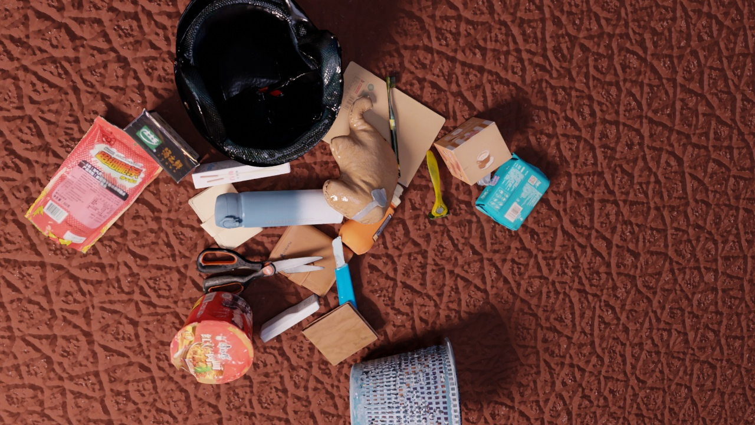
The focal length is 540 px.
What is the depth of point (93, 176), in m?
0.85
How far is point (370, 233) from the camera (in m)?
0.97
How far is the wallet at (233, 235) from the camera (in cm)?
96.0
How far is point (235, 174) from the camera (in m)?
0.90
